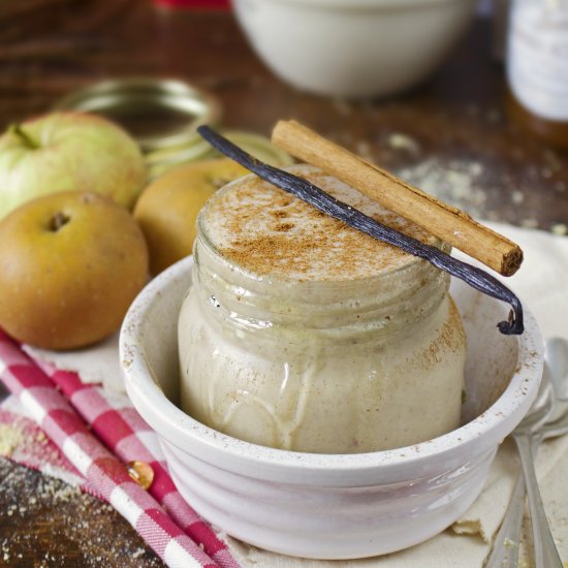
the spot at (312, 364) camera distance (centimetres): 37.2
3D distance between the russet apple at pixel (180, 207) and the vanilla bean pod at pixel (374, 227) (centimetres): 13.7
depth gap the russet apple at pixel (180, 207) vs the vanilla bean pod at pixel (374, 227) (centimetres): 12.0
